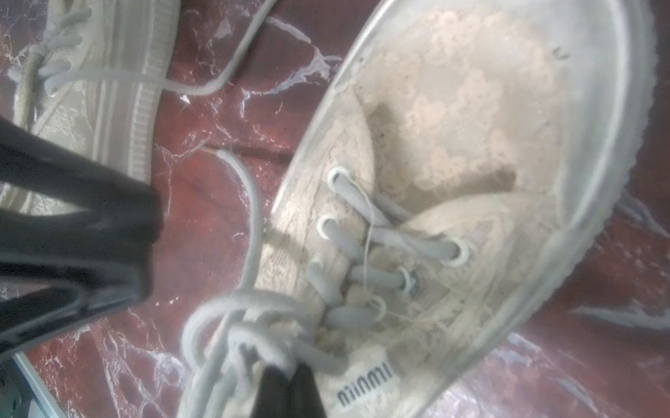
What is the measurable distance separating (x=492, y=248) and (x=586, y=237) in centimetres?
2.4

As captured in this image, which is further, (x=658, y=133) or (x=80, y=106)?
(x=80, y=106)

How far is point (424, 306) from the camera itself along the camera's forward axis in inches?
4.41

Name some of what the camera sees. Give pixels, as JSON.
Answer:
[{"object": "bunched lace", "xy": [227, 335]}]

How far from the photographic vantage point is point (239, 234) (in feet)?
0.65

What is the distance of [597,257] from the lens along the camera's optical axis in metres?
0.14

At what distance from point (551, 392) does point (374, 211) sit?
0.10 metres

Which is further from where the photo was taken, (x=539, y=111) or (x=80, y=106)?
(x=80, y=106)

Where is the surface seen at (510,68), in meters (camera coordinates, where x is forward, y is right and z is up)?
(0.100, 0.047, 0.037)

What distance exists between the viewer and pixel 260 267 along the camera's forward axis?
13.3cm

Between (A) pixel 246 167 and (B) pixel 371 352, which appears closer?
(B) pixel 371 352

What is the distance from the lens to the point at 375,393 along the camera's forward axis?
0.12m

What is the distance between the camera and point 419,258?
0.11 m

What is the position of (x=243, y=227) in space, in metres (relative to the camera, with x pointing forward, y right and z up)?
(0.197, -0.056, -0.010)

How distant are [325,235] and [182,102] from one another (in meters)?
0.15

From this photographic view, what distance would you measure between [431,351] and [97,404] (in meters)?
0.30

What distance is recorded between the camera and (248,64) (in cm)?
19.0

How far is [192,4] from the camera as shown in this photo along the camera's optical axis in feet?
0.67
